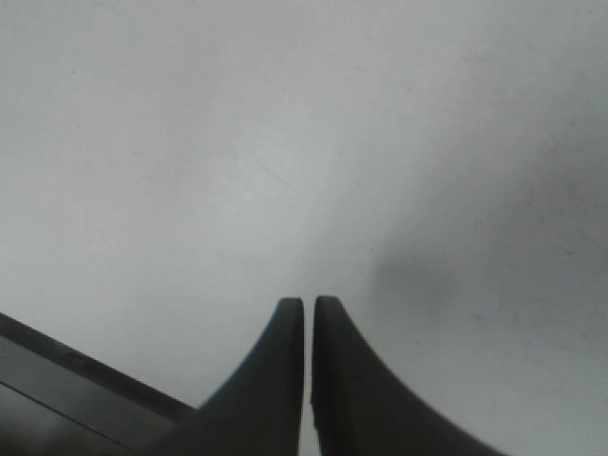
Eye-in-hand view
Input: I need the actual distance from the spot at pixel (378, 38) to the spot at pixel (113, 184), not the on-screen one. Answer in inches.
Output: 5.2 inches
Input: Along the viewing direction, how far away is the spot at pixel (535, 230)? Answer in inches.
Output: 7.2 inches
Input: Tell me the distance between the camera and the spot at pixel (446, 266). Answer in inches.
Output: 7.5 inches
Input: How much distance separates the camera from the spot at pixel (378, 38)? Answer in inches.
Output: 7.4 inches
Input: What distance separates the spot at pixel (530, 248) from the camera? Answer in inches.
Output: 7.3 inches
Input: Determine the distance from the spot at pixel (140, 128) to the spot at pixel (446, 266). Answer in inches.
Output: 5.6 inches
